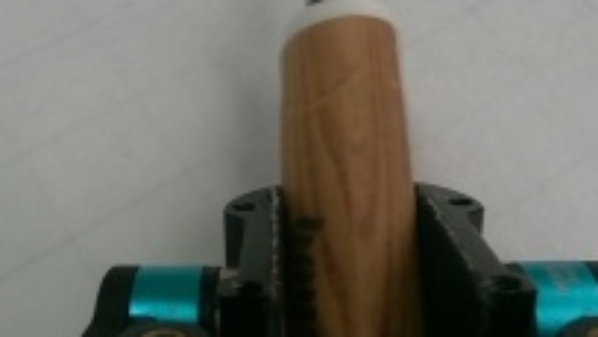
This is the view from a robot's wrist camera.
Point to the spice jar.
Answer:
The camera can't see the spice jar from here.
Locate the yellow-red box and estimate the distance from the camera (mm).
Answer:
I don't see a yellow-red box.
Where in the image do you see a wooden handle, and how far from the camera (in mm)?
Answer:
[341, 159], 88 mm
